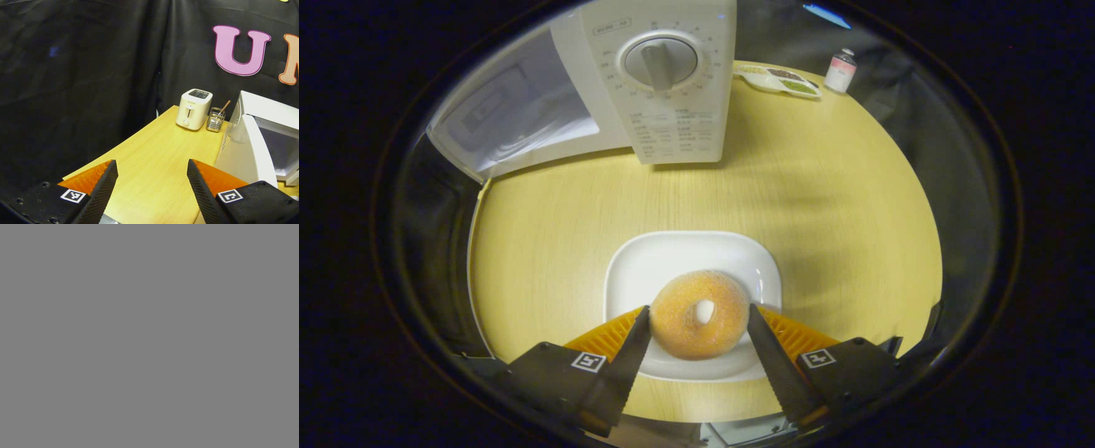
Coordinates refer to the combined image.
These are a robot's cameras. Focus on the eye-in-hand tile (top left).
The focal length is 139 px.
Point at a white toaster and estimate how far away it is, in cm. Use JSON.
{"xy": [194, 109], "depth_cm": 57.1}
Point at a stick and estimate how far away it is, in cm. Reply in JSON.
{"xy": [226, 105], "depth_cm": 64.1}
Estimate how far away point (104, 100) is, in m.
0.544
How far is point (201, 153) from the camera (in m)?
0.458
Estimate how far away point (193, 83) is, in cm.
81.8
